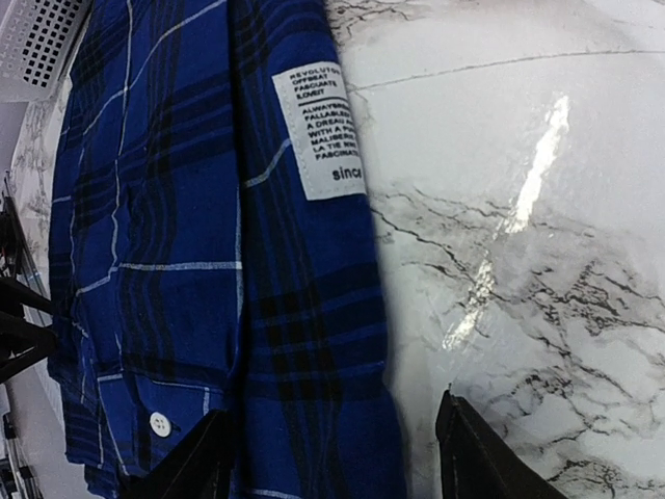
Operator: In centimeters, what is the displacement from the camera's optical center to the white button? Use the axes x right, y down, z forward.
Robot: (-7.5, 8.2, 13.9)
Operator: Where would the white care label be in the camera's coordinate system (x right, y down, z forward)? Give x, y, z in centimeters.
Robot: (-0.4, -5.1, 11.5)
